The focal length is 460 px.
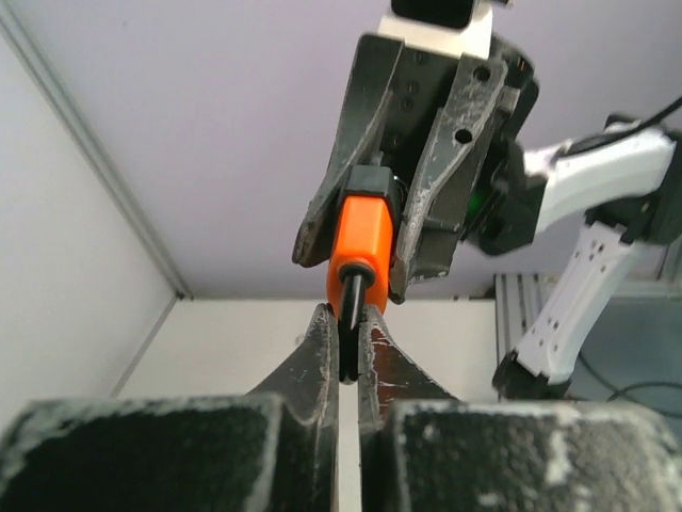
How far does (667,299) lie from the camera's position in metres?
0.750

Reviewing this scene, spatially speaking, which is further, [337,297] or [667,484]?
[337,297]

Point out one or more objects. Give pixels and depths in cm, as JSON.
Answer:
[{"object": "black shackle", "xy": [353, 300], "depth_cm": 13.2}]

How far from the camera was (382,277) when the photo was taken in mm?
139

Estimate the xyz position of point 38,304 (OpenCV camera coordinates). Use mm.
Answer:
(-505, 81, 779)

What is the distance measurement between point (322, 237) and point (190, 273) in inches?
38.03

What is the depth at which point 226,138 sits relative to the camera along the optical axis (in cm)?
79.9

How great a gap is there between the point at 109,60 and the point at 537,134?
0.682m

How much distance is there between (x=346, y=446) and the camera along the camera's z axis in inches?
3.82

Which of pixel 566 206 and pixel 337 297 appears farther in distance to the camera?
pixel 566 206

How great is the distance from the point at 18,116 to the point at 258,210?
41.2 centimetres

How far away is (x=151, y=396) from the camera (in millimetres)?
861

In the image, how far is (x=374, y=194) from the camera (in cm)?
15.5

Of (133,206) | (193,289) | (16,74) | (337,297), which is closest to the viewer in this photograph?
(337,297)

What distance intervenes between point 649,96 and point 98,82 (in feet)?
2.774

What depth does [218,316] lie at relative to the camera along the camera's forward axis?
978 mm

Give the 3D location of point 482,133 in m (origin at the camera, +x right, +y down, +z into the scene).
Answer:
(0.057, -0.049, 0.183)

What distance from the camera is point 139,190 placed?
0.924 m
